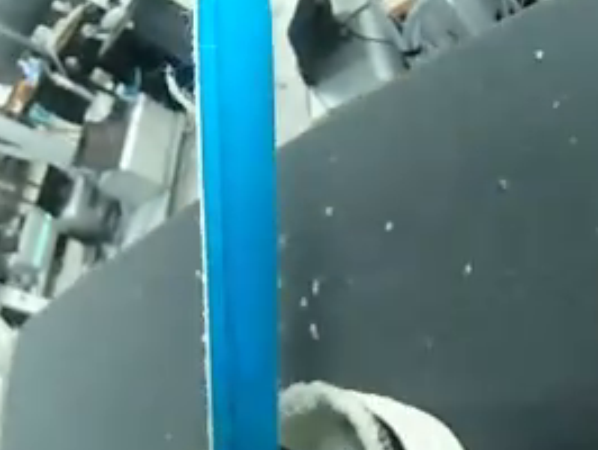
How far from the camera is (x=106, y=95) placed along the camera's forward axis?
218.2cm

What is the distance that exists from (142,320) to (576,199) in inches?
11.19

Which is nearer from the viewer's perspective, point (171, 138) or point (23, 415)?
point (23, 415)

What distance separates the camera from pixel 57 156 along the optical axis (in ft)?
6.434

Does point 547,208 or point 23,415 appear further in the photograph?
point 23,415

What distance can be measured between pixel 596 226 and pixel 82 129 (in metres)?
2.040

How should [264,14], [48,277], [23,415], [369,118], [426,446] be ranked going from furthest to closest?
1. [48,277]
2. [23,415]
3. [369,118]
4. [426,446]
5. [264,14]

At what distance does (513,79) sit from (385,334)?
0.401 feet

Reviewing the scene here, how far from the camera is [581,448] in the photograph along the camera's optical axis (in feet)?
0.377

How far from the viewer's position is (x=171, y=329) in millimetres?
290

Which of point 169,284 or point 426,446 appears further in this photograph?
point 169,284

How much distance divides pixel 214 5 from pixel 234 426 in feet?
0.223

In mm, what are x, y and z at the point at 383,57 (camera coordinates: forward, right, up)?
(942, 179, 350)

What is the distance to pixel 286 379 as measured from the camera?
208 mm

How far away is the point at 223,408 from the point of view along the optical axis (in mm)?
75

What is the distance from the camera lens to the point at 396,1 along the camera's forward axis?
1275 mm

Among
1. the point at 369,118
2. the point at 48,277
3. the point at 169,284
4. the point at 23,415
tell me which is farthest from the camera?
the point at 48,277

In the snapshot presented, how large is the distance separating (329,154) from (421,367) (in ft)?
0.416

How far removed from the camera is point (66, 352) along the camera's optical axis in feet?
1.358

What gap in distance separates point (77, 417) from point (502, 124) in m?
0.374

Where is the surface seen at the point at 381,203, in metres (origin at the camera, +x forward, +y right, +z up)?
(0.212, 0.037, 0.010)

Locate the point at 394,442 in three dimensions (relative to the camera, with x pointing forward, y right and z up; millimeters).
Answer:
(125, 29, -61)

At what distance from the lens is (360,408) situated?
0.428 ft
